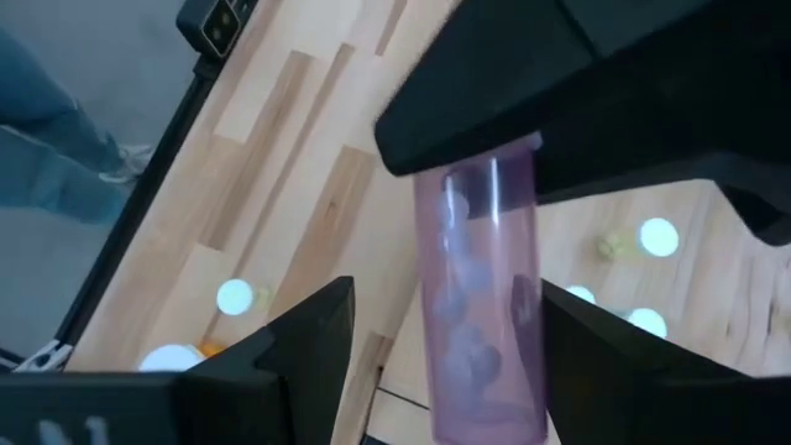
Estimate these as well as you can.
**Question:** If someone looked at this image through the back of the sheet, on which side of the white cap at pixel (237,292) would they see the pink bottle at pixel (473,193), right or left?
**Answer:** Left

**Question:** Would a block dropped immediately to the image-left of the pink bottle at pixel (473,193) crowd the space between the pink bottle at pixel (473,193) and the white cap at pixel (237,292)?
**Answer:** Yes

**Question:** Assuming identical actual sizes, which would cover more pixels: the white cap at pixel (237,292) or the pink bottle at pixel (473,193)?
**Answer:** The pink bottle

